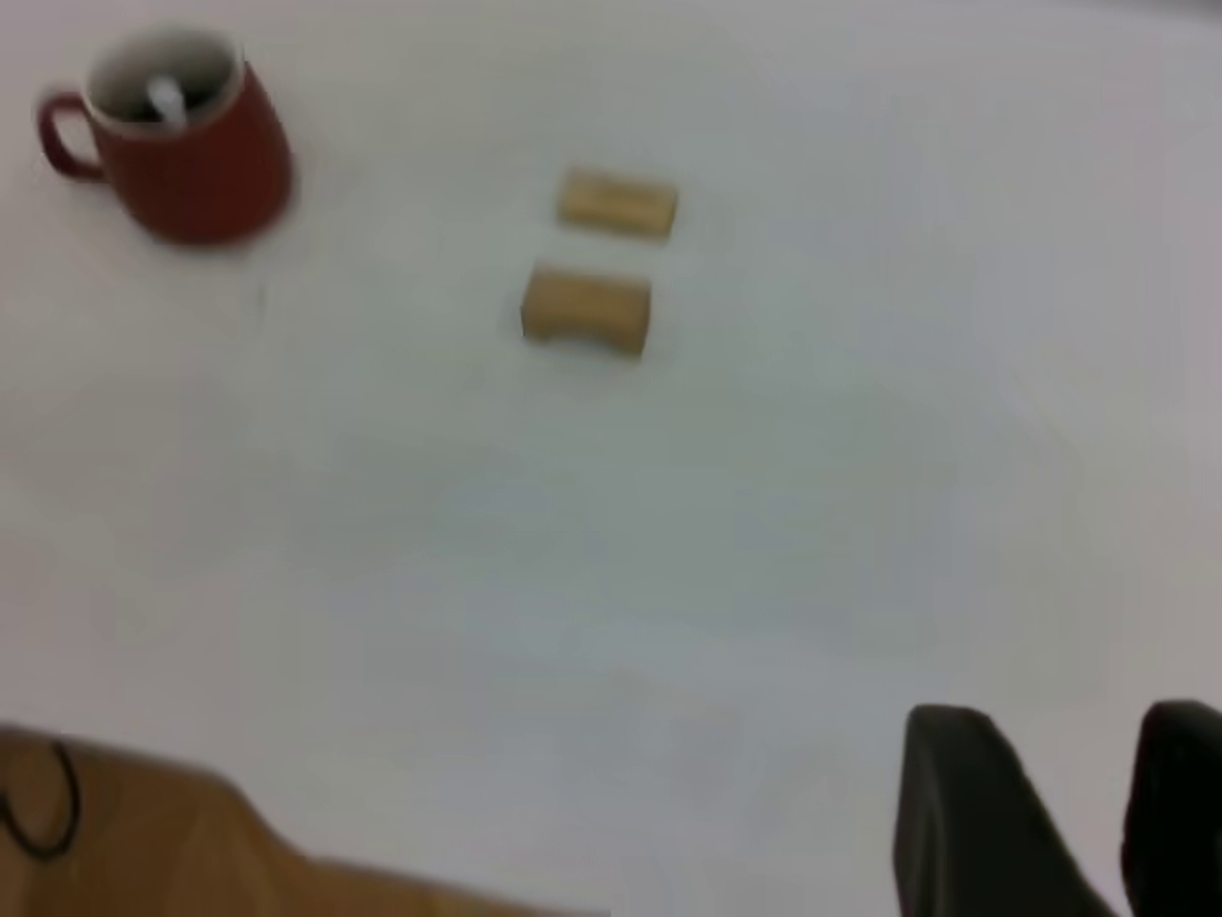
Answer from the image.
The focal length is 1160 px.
What gripper opening do I need for the cup? 92 mm
The spoon — depth? 598 mm
distance camera the cup 577 mm
